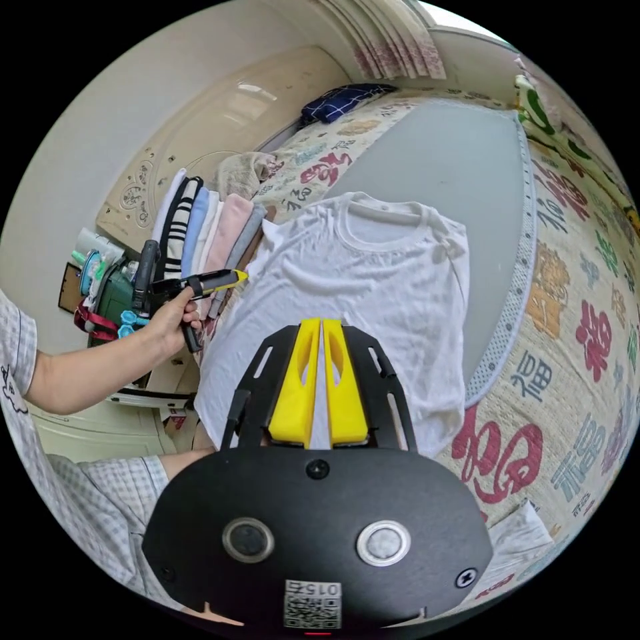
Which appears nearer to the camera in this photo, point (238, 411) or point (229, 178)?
point (238, 411)

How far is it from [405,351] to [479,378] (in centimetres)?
13.2

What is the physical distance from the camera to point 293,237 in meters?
0.478

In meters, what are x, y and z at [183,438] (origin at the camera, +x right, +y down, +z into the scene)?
(-1.435, 1.202, 1.449)

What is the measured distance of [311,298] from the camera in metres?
0.395

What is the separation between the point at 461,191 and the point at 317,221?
1.223 ft

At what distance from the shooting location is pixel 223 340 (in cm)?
51.8

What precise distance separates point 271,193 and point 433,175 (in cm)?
62.2

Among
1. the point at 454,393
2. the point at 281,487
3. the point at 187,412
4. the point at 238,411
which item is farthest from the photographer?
the point at 187,412

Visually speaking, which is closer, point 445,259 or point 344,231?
point 445,259

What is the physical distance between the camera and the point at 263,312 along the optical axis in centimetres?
45.7

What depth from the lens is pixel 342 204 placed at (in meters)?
0.417

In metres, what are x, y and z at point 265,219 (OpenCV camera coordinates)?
(-0.184, -0.360, 0.570)

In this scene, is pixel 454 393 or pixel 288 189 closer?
pixel 454 393

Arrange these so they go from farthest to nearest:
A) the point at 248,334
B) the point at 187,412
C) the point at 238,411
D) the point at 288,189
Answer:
the point at 187,412 > the point at 288,189 > the point at 248,334 > the point at 238,411

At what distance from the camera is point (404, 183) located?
36.4cm

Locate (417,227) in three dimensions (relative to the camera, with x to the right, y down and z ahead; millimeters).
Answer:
(199, -195, 317)

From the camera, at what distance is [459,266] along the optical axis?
0.265 metres

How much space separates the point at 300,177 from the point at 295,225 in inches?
12.43

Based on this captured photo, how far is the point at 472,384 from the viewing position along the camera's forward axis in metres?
0.223

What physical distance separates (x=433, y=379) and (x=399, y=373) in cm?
5.6

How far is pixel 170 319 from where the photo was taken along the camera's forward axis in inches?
9.66

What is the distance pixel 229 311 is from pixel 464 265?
0.625 meters
